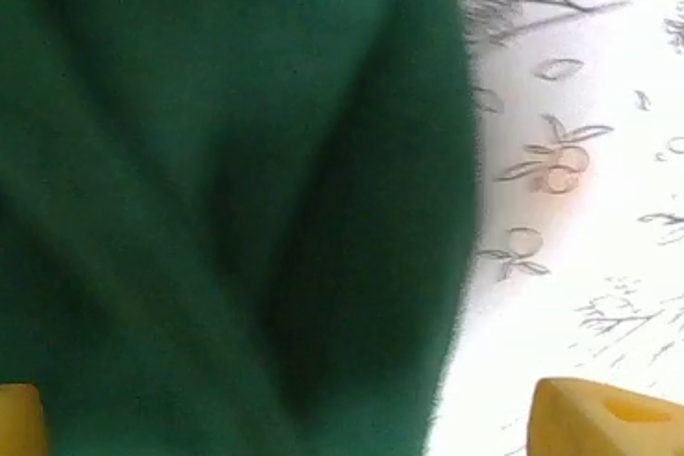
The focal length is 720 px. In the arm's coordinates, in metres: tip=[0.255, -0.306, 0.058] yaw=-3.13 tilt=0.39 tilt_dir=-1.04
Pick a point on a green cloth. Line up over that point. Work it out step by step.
Green cloth: at (71, 82)
Going straight down, the gripper lands at: (304, 372)
Offset right in the image: about -0.026 m
Offset up in the image: about 0.043 m
Image right, in the arm's axes = (cos(yaw), sin(yaw)) = (cos(-3.13), sin(-3.13)) = (-1.000, -0.012)
Image up, in the arm's axes = (-sin(yaw), cos(yaw)) = (0.012, -1.000)
Move = offset right * image right + offset up * image up = -0.026 * (-1.000, -0.012) + 0.043 * (0.012, -1.000) = (0.027, -0.043) m
Goal = tip + move = (0.255, -0.306) + (0.027, -0.043) = (0.282, -0.349) m
Distance to move = sqrt(0.027^2 + (-0.043)^2) = 0.051 m
Lined up before moving (within 0.02 m)? 0.051 >= 0.02, so no
